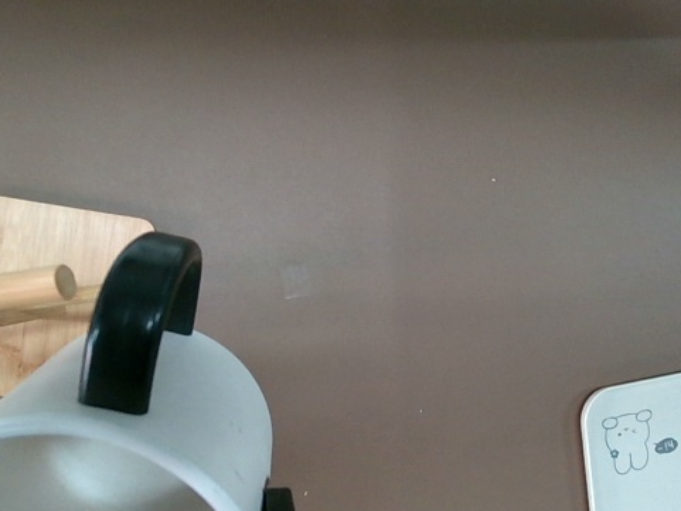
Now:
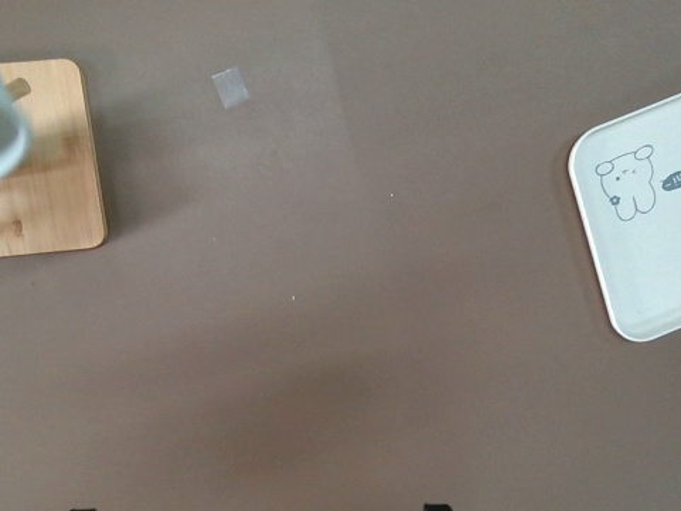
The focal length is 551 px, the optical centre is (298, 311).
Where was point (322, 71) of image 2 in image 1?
[382, 284]
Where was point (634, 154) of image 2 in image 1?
[636, 416]
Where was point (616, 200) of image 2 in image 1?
[615, 453]
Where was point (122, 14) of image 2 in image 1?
[209, 190]
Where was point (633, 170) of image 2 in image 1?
[633, 429]
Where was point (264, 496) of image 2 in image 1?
out of view
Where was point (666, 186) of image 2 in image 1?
[658, 449]
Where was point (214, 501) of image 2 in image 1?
out of view
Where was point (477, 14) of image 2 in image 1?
[526, 266]
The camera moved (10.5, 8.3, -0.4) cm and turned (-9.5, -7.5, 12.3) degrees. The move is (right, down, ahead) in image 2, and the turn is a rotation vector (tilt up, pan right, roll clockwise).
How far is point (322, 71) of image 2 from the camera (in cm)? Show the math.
Match in image 1: (382, 284)
Lens distortion: small
Corrected for the turn = (382, 284) rotated by (9.5, 7.5, -12.3) degrees = (442, 163)
Shift in x = 442 - 322 = 120 px
Pixels from centre = 442 - 298 = 144 px
Depth = (focal length × move right - pixels from centre × move ahead) / shift = (551 × 10.5 - 144 × (-0.4)) / 120 = (5785.5 - (-57.6)) / 120 = 5843.1 / 120 = 48.7 cm
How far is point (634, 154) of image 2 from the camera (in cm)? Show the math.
Match in image 1: (636, 416)
Lens distortion: small
Corrected for the turn = (636, 416) rotated by (9.5, 7.5, -12.3) degrees = (748, 241)
Shift in x = 748 - 634 = 114 px
Pixels from centre = 748 - 298 = 450 px
Depth = (focal length × move right - pixels from centre × move ahead) / shift = (551 × 10.5 - 450 × (-0.4)) / 114 = (5785.5 - (-180)) / 114 = 5965.5 / 114 = 52.3 cm
